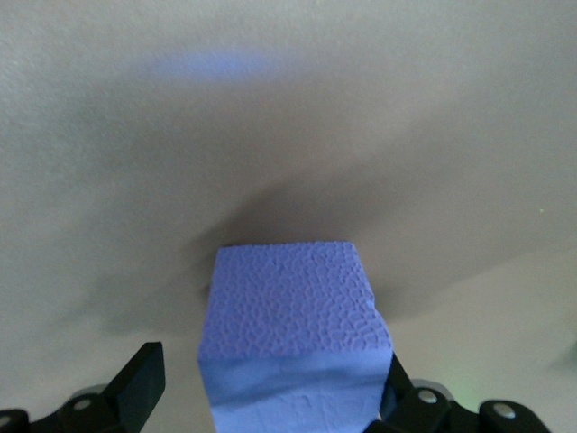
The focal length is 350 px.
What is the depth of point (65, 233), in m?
0.14
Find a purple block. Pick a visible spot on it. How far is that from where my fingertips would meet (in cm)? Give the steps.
Where the fingertips would meet: at (267, 345), depth: about 16.4 cm
Purple block: at (295, 352), depth: about 10.6 cm
Forward = object depth - fingertip depth = 10.6 - 16.4 = -5.8 cm
Right of the fingertips: about 1.2 cm
Down from the fingertips: about -1.9 cm
Distance = sqrt(forward^2 + right^2 + down^2) = sqrt((-5.8)^2 + 1.2^2 + (-1.9)^2) = 6.2 cm
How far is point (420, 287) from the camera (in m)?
0.17
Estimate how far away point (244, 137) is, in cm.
12.7
